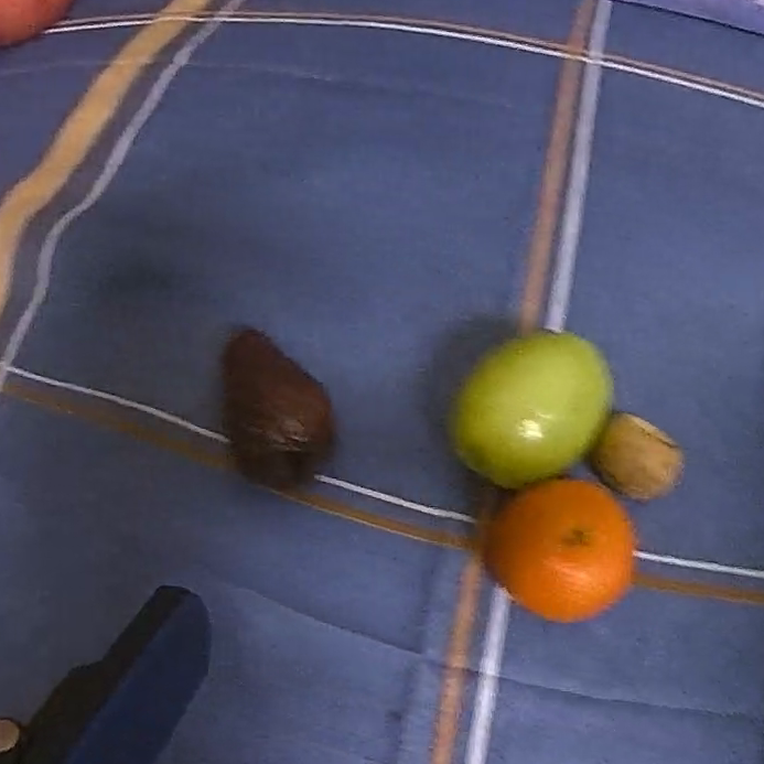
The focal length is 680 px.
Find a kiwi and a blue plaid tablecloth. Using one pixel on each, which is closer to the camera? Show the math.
Kiwi: pixel (636, 459), depth ≈ 19.2 cm
Blue plaid tablecloth: pixel (276, 192), depth ≈ 24.8 cm
Compare the depths: 19.2 < 24.8
Closer to the camera: kiwi
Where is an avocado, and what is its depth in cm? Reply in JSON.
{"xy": [276, 409], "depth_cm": 18.6}
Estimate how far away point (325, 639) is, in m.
0.181
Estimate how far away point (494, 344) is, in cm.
22.3
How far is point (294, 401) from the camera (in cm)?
18.8
